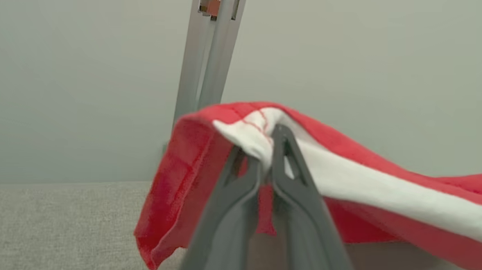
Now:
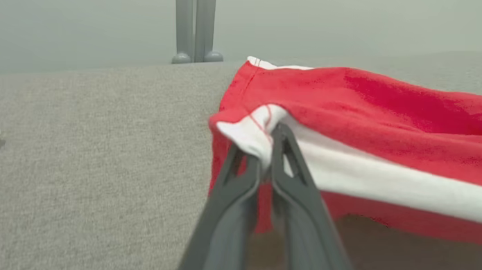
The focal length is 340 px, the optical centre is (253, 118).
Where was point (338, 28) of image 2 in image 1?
[352, 124]
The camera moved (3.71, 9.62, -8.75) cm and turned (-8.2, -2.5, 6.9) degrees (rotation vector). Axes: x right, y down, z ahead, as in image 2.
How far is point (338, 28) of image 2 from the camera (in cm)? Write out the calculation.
Same point in image 1: (352, 124)
Lens distortion: small
Without the rotation = (352, 124) rotated by (8.2, 2.5, -6.9) degrees = (366, 62)
Disparity in y = 62 - 28 = 34 px
Pixels from centre = 62 - 118 = -56 px
Depth = (focal length * move down - pixels from centre * move ahead) / disparity = (340 * 9.62 - (-56) * (-8.75)) / 34 = (3270.8 - 490) / 34 = 2780.8 / 34 = 81.8 cm
